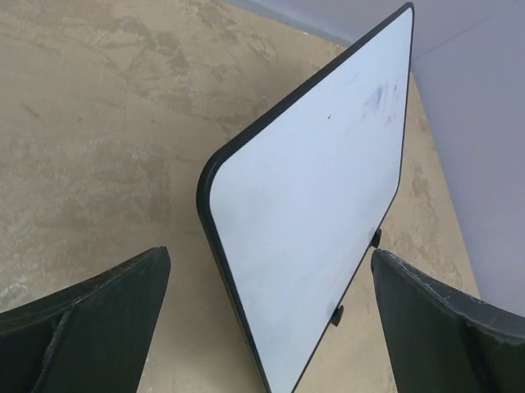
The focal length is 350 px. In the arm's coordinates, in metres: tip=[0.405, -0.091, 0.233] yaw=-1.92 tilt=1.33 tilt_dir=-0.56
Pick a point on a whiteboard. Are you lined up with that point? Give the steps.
Whiteboard: at (298, 187)
Spot straight below the gripper: (114, 305)
Gap right in the picture ≈ 0.078 m
Gap up in the picture ≈ 0.081 m
Picture right, in the arm's axes = (cos(yaw), sin(yaw)) = (cos(-1.92), sin(-1.92)) = (-0.342, -0.940)
Picture up, in the arm's axes = (-sin(yaw), cos(yaw)) = (0.940, -0.342)
Move = gap right × picture right + gap up × picture up = 0.078 × (-0.342, -0.940) + 0.081 × (0.940, -0.342) = (0.049, -0.101) m
Target = tip + move = (0.405, -0.091) + (0.049, -0.101) = (0.454, -0.192) m
Length of the move = √(0.049² + (-0.101)²) = 0.112 m
Lined up (within 0.02 m)? 0.112 ≥ 0.02, so no
